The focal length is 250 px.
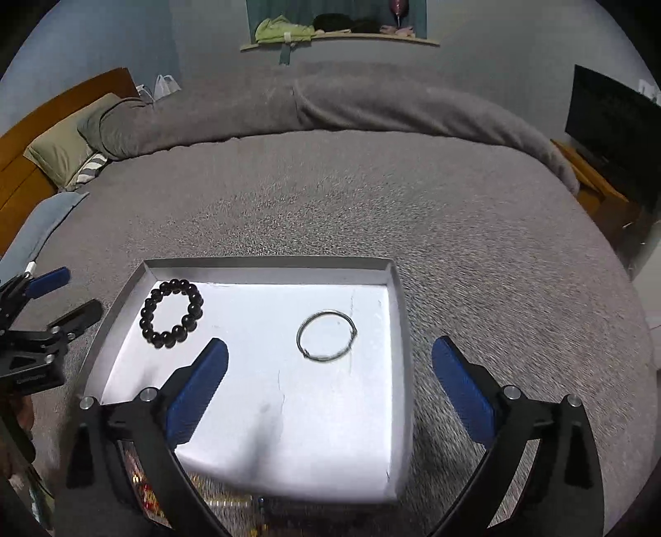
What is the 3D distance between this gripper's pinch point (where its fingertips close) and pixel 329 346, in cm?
8.0

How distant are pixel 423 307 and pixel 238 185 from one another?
1.192 ft

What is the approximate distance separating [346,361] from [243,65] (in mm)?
2393

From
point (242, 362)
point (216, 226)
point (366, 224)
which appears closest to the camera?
point (242, 362)

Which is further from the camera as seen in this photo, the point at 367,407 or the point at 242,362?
the point at 242,362

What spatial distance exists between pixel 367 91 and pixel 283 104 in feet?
0.731

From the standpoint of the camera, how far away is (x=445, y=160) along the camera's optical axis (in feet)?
1.394

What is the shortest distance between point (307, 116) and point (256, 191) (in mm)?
318

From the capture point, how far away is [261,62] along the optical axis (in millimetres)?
1542

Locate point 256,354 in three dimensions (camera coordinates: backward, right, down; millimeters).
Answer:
(-205, -61, 72)

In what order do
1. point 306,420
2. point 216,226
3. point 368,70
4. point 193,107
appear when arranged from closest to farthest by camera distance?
1. point 306,420
2. point 216,226
3. point 193,107
4. point 368,70

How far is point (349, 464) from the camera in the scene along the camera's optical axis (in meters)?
0.138

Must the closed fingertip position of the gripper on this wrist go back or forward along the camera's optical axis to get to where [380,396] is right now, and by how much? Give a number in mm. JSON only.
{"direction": "forward", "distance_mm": 42}

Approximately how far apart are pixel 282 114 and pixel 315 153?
224mm

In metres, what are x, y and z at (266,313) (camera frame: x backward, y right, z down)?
(-0.233, -0.057, 0.040)

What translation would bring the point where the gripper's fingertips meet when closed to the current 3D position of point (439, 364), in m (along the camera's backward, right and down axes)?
(0.028, 0.049, 0.006)

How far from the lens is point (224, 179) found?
441 millimetres

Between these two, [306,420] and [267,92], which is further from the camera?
[267,92]

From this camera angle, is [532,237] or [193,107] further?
[193,107]

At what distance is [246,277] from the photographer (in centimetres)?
25.3

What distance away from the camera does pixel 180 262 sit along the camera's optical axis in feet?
0.827

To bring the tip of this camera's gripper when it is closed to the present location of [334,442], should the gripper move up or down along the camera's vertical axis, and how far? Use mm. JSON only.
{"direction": "down", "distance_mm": 85}

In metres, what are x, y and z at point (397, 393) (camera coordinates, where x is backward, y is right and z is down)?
(-0.164, 0.051, 0.089)

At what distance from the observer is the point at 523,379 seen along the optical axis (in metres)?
0.154

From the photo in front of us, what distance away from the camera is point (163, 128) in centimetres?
65.2

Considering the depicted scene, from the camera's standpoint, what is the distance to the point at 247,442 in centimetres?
15.3

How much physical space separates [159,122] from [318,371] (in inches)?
39.34
